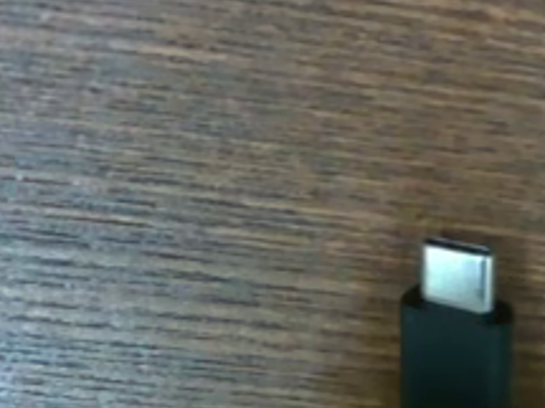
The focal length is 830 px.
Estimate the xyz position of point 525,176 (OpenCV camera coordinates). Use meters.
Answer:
(0.027, -0.003, 0.084)

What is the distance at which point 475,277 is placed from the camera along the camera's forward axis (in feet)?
0.278

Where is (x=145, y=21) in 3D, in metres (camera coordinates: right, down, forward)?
(-0.012, -0.018, 0.087)

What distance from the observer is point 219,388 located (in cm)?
10.0

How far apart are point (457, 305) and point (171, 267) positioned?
0.032 metres

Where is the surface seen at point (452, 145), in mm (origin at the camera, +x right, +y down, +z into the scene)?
(19, -6, 85)

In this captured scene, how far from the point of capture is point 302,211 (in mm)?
90

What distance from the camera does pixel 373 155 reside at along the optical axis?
8.7 cm

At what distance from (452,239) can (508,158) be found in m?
0.011

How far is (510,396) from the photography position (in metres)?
0.090

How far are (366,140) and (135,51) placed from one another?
25 mm

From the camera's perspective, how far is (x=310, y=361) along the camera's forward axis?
96mm

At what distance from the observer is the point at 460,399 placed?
0.088 m

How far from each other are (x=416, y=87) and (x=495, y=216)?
0.016 meters

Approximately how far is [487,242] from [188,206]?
0.033 metres

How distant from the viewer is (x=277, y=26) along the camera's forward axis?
85 mm

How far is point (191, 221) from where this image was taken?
0.306 feet

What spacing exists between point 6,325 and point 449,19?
0.061 metres
